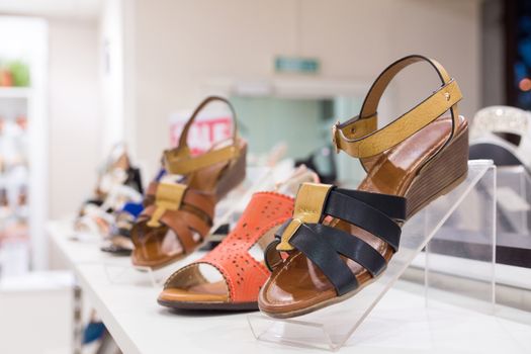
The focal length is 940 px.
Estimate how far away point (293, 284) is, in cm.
71.8
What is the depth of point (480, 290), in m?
0.846
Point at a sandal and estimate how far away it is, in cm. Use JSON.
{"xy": [373, 209], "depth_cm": 71.8}
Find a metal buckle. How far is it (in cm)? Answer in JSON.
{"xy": [335, 137], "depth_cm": 77.7}
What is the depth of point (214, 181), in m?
1.037
